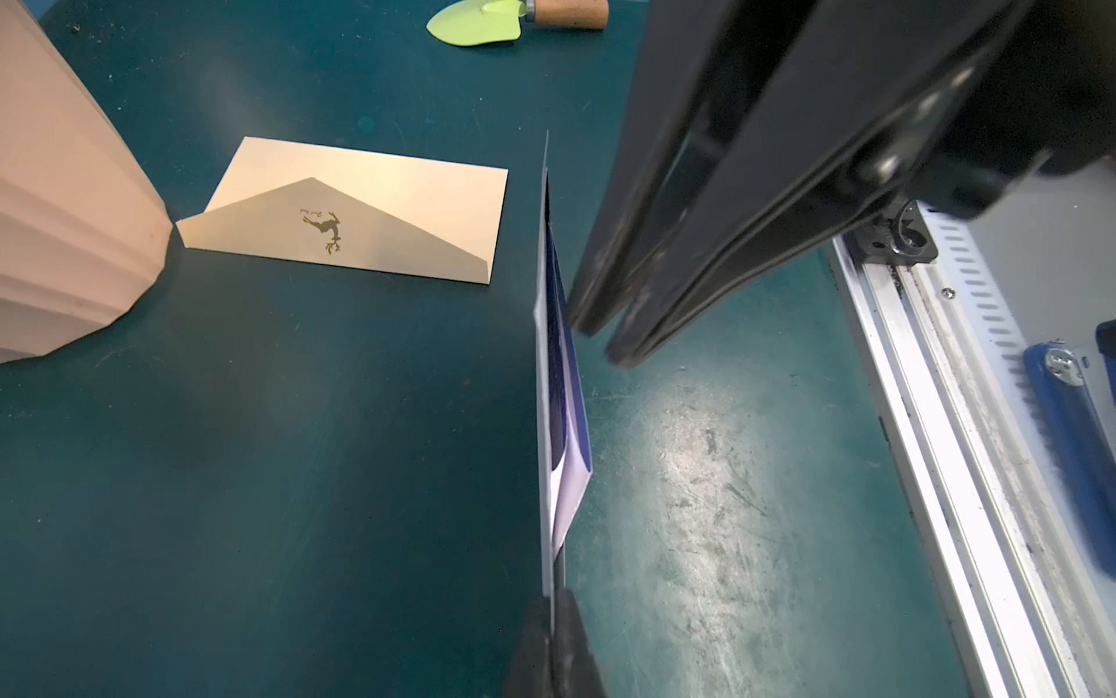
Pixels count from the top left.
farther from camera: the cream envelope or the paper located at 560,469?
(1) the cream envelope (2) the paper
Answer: 1
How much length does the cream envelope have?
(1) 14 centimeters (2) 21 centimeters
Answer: 2
